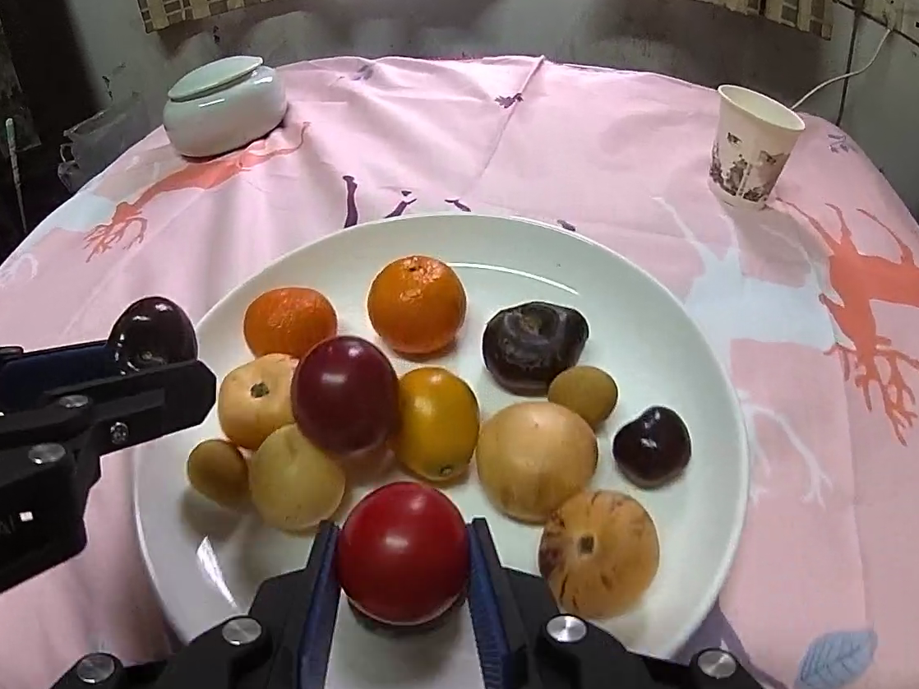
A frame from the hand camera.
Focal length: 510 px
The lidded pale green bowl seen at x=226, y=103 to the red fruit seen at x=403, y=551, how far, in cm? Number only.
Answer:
49.3
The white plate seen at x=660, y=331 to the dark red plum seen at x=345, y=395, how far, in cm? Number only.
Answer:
14.9
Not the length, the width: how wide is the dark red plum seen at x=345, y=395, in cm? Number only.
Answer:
3.8
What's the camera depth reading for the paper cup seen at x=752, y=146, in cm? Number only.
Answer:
26.1
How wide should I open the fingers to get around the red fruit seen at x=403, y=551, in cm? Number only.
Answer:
2.9
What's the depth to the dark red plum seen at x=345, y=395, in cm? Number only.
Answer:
16.7
